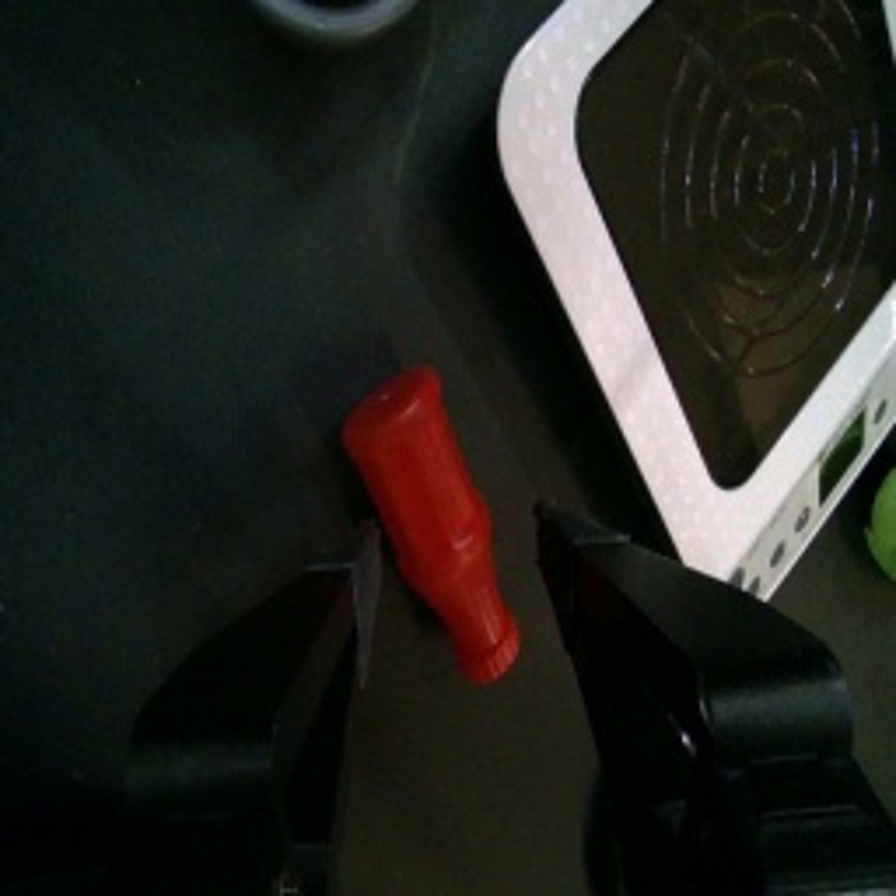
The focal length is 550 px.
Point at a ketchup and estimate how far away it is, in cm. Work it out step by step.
Position in the image: (439, 523)
Opposite edges: (394, 546), (488, 510)
Apparent size = √((488 − 394)² + (546 − 510)²) = 101 px
Physical size ≈ 2.6 cm
Distance from the camera = focal length × physical size ÷ apparent size = 550 × 2.6 ÷ 101 = 14.2 cm
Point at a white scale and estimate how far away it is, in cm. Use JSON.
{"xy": [719, 250], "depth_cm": 15.6}
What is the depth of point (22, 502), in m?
0.129
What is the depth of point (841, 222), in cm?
17.0
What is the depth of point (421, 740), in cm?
17.6
